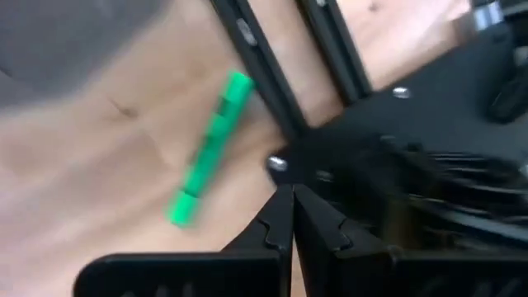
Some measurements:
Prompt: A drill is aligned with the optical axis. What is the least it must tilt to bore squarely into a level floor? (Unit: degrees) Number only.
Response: 14

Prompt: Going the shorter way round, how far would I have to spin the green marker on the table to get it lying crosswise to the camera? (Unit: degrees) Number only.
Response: 63

